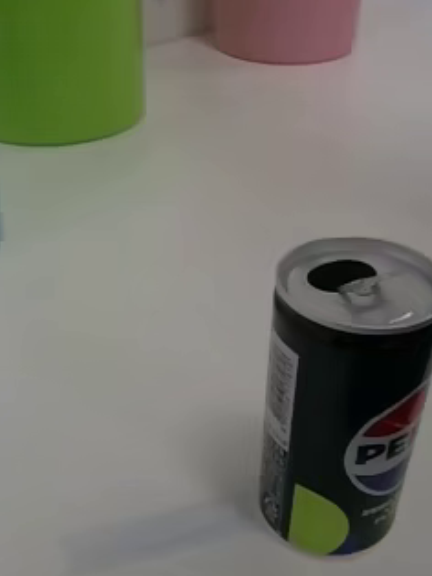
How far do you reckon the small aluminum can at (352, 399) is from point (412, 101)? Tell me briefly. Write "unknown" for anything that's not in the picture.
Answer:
Around 50.8cm, point to point.
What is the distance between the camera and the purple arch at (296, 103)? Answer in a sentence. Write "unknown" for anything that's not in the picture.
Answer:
unknown
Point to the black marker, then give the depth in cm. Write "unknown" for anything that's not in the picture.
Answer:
unknown
